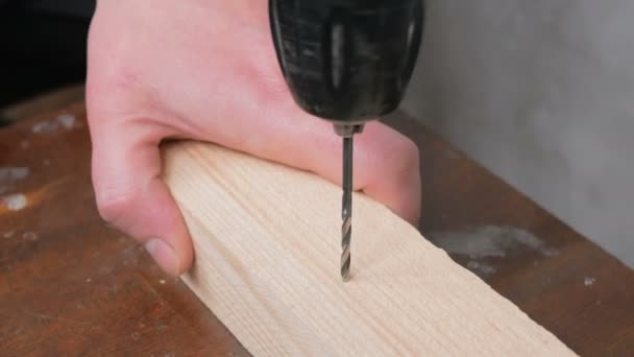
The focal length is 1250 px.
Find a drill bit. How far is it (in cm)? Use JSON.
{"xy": [346, 208], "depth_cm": 42.1}
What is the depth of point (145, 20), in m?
0.498
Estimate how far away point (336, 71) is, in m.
0.354
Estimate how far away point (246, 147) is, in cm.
48.0
